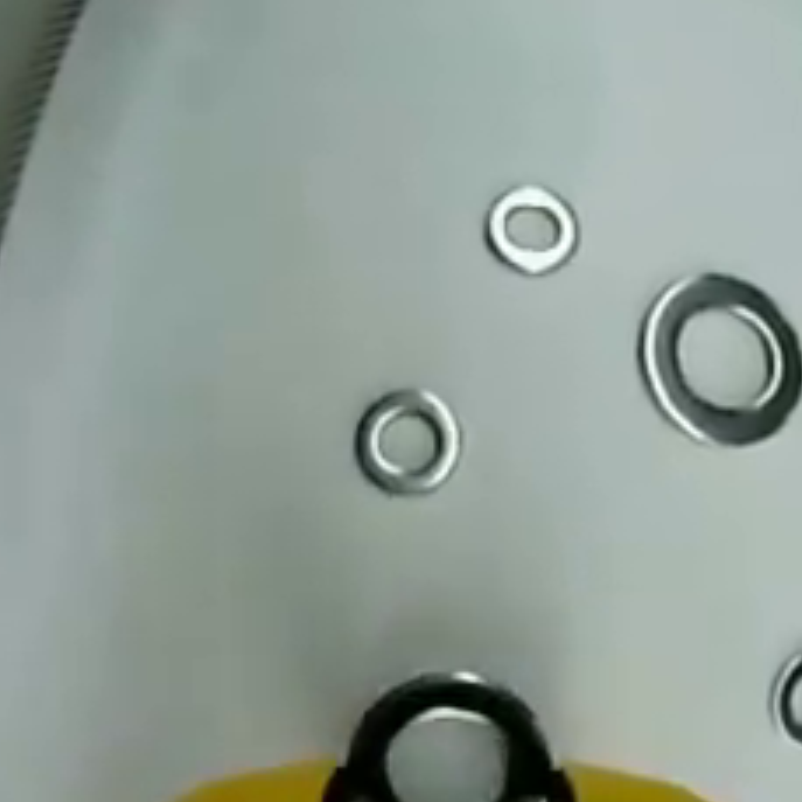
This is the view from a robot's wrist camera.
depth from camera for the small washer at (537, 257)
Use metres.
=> I'd say 0.147 metres.
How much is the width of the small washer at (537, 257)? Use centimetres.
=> About 1.8 centimetres, judging by the image.
